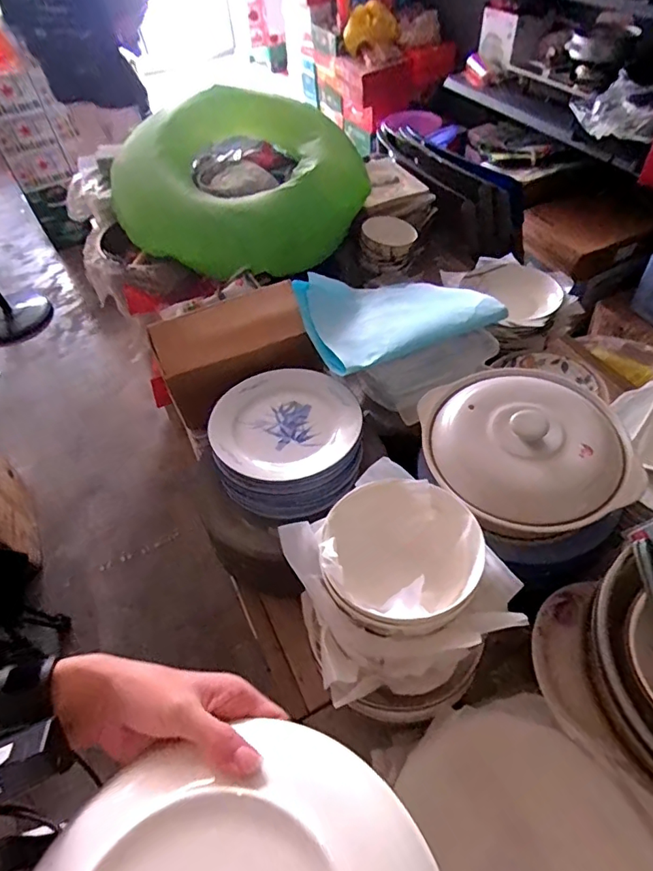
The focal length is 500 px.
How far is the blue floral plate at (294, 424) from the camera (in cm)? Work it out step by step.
Opposite edges: (207, 424), (362, 424)
Physical size: about 20.2 cm
Size in the image = 362 - 207 = 155 px
Distance from the camera = focal length * physical size / size in the image = 500 * 20.2 / 155 = 65.2 cm
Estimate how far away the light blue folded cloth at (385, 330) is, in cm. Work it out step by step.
Opposite edges: (322, 362), (501, 302)
Physical size: about 28.2 cm
Size in the image = sqrt((501 - 322)^2 + (362 - 302)^2) = 189 px
Distance from the camera = focal length * physical size / size in the image = 500 * 28.2 / 189 = 74.6 cm
